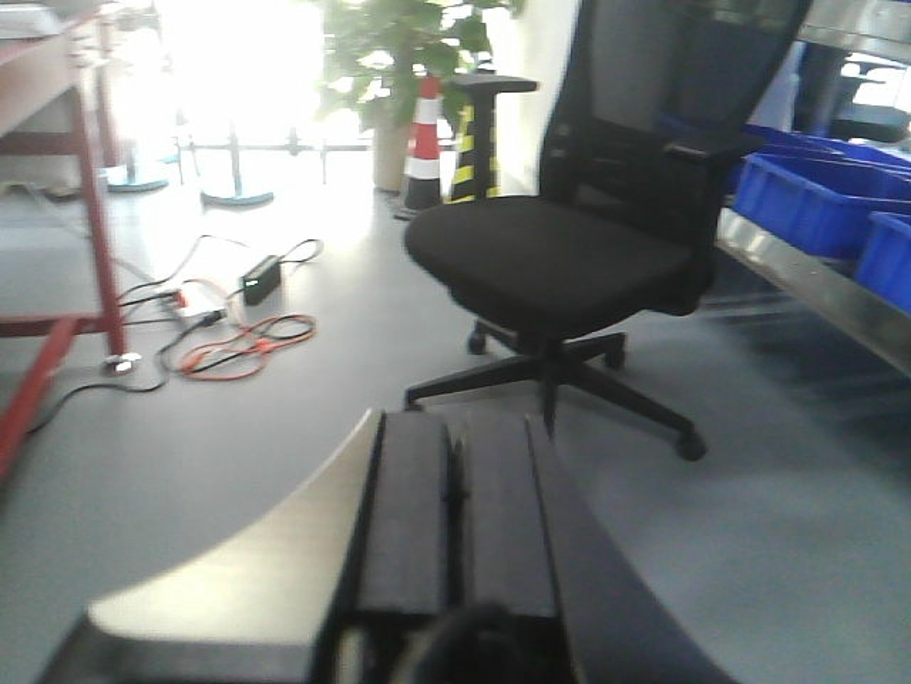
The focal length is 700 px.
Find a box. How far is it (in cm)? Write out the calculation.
Location: (884, 270)
Edge pixels: (882, 213), (882, 297)
Apparent size = 297 - 213 = 84 px
Physical size ≈ 16.0 cm
Depth = focal length * physical size / apparent size = 700 * 16.0 / 84 = 133.3 cm
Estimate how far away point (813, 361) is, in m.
1.90
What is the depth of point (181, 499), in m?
1.32
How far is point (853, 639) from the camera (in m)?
1.13
